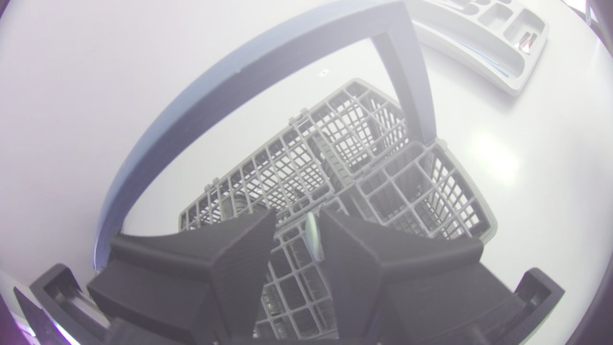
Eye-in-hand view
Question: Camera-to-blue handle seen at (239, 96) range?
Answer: Its depth is about 0.054 metres.

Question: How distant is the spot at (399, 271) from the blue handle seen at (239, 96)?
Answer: Roughly 0.056 metres.

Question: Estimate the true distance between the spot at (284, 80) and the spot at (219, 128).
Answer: I'd say 0.178 metres.

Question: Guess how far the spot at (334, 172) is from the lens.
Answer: Close to 0.137 metres.

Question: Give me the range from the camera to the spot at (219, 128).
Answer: Roughly 0.460 metres from the viewpoint.

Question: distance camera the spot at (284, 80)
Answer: Somewhere near 0.422 metres.

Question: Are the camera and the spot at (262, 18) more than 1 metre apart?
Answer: No

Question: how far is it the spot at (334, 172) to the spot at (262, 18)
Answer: Somewhere around 0.538 metres.

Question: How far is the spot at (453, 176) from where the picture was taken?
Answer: 0.097 metres from the camera.

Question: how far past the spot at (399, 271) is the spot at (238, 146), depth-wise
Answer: Close to 0.357 metres.

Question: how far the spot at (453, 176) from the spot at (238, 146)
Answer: approx 0.355 metres

